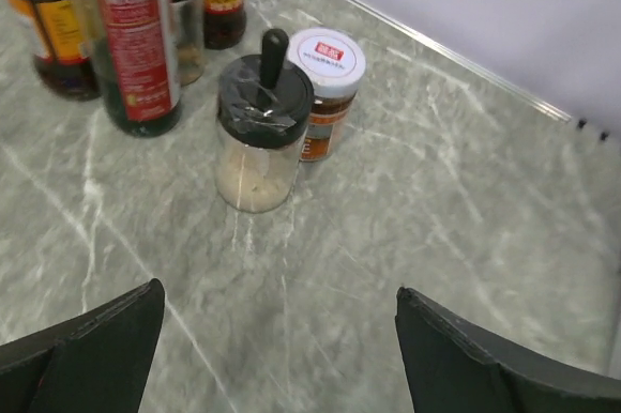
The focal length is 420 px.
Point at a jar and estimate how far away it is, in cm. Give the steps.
Pixel: (331, 58)
Edge pixels: (322, 28), (338, 140)
Size in pixels = sqrt((338 - 322)^2 + (140 - 28)^2) = 113 px
Real size ≈ 9.0 cm
Distance = focal length * real size / size in pixels = 420 * 9.0 / 113 = 33.5 cm
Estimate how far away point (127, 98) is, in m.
0.32
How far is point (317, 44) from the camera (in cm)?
31.4
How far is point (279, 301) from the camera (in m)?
0.33
